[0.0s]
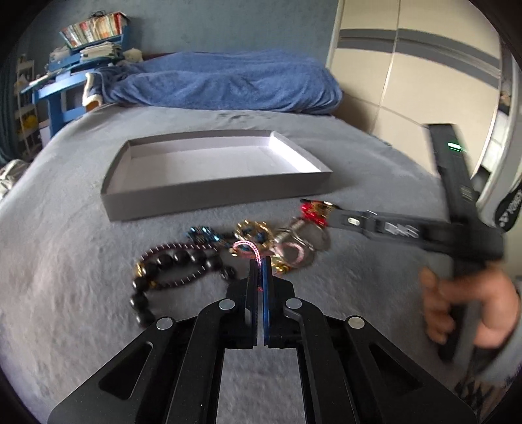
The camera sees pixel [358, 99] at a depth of 1.366 meters.
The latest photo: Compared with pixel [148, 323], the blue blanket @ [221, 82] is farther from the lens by 0.691 meters.
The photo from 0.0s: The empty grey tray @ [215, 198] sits 0.212 meters from the camera.
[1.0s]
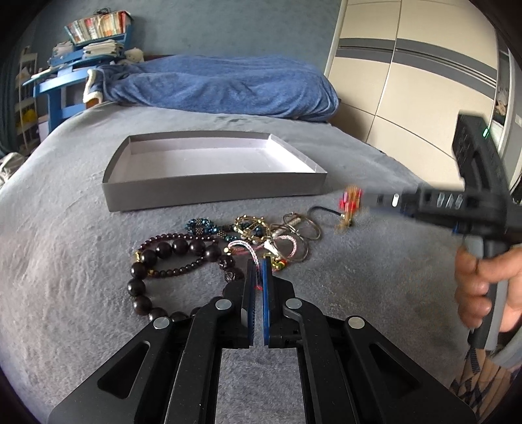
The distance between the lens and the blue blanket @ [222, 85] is 0.817 meters.
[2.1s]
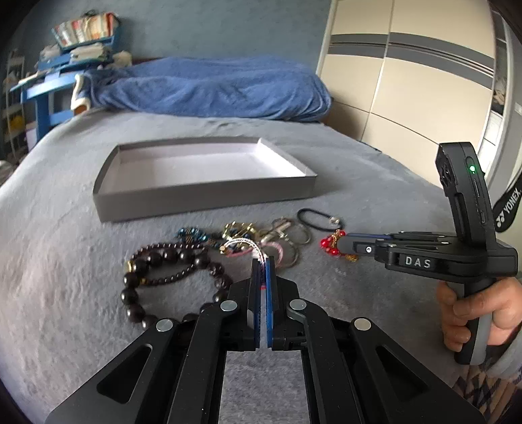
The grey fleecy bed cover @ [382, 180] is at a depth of 0.465 meters.
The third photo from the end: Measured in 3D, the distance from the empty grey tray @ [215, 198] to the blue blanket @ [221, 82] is 0.861 meters.
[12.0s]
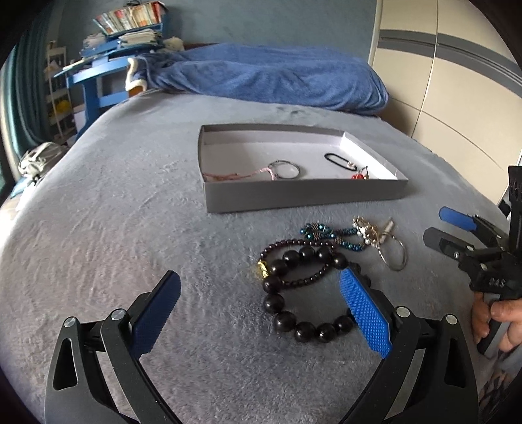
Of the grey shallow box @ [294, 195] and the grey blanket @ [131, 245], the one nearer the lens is the grey blanket.
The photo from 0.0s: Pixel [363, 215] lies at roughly 0.159 meters from the camera.
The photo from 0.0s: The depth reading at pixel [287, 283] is 0.097 meters.
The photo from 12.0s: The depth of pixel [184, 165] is 0.263 meters.
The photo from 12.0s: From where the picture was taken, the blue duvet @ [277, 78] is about 0.792 meters away.
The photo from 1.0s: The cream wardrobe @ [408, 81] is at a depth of 0.888 meters.
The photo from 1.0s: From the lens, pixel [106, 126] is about 0.425 meters away.
